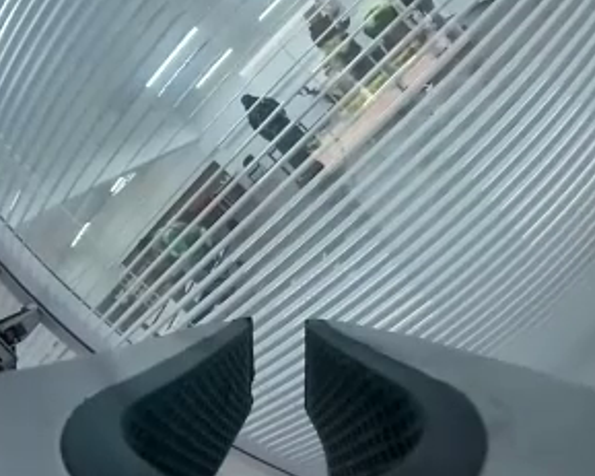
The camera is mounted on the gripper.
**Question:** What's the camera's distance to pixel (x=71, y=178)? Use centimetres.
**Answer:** That's 36.5 cm.

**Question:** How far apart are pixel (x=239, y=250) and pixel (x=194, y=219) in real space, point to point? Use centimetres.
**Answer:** Somewhere around 7.2 cm.

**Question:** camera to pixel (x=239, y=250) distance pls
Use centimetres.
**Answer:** About 41.0 cm from the camera.

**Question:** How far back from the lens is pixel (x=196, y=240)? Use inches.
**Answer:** Depth: 16.0 in.

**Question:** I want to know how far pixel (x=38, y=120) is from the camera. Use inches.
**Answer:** About 12.8 in.

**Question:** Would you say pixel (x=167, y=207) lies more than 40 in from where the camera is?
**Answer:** no

